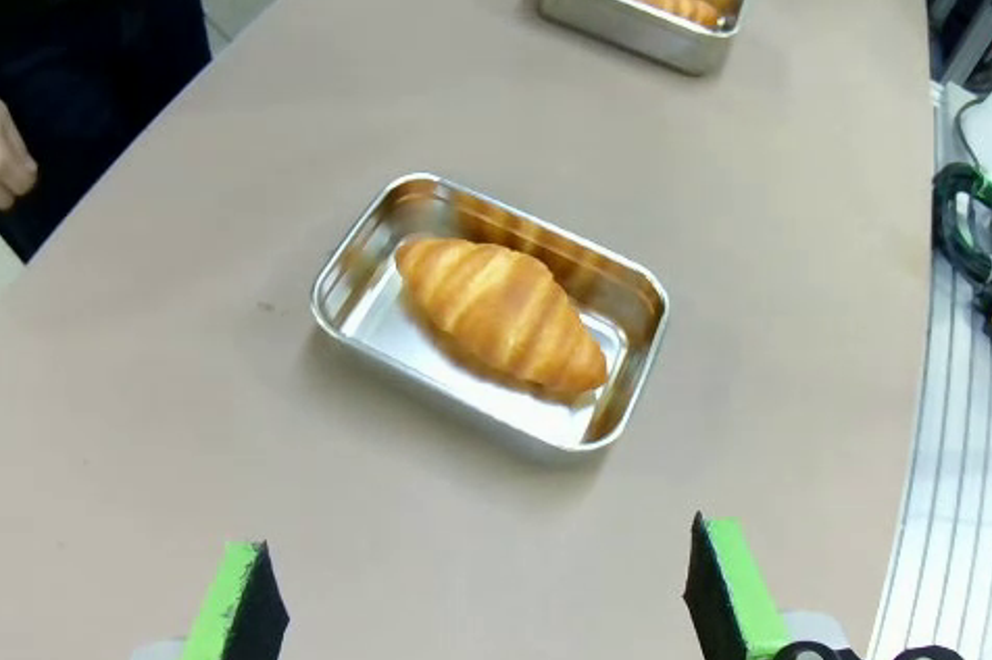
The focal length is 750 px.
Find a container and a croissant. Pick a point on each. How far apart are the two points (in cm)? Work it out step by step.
Container: at (622, 300), depth ≈ 47.1 cm
Croissant: at (501, 311), depth ≈ 43.5 cm
Difference in the image plane ≈ 7.8 cm
Depth difference = 47.1 - 43.5 = 3.6 cm
Straight-line distance = √(difference in the image plane² + depth difference²) = √(7.8² + 3.6²) = 8.6 cm
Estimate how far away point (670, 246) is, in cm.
52.9
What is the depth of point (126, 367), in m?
0.430
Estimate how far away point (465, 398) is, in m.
0.415
